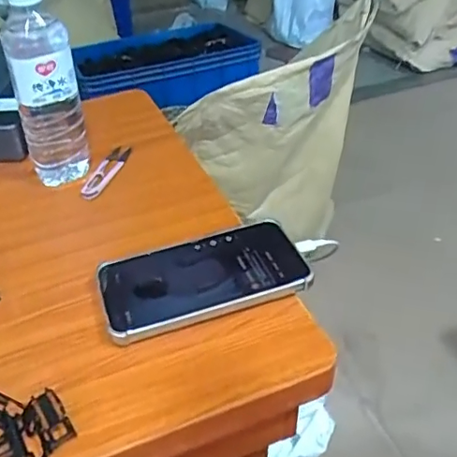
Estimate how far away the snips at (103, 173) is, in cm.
59.3
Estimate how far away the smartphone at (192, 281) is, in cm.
43.3
